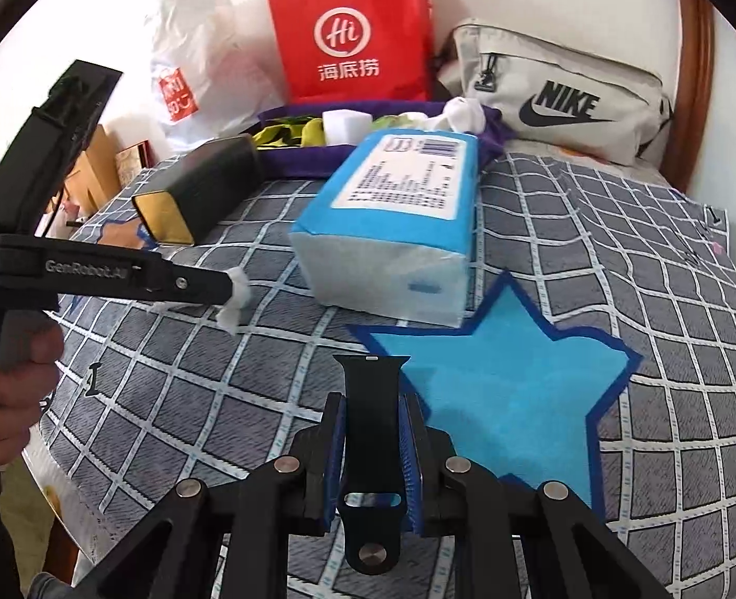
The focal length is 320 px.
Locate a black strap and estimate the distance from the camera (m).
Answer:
(371, 435), 0.113 m

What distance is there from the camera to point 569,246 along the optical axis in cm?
20.2

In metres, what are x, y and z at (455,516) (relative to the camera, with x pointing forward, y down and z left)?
(0.060, 0.050, -0.020)

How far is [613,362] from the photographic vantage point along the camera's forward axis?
0.13m

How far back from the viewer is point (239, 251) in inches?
9.57

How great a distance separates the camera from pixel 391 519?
94 millimetres

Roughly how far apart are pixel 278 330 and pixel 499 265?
0.15 meters

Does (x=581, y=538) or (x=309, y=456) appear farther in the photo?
(x=309, y=456)

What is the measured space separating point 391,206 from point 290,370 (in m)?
0.10

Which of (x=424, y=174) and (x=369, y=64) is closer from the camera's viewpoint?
(x=424, y=174)

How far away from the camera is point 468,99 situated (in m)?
0.28

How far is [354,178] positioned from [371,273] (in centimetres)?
6.4

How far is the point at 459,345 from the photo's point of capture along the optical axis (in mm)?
161

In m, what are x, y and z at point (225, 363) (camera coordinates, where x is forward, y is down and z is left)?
(0.170, 0.035, 0.082)

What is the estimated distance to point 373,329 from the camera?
17.5 cm

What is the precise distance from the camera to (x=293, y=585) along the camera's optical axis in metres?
0.09

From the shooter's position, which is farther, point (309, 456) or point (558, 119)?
point (558, 119)

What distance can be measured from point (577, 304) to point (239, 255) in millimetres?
241
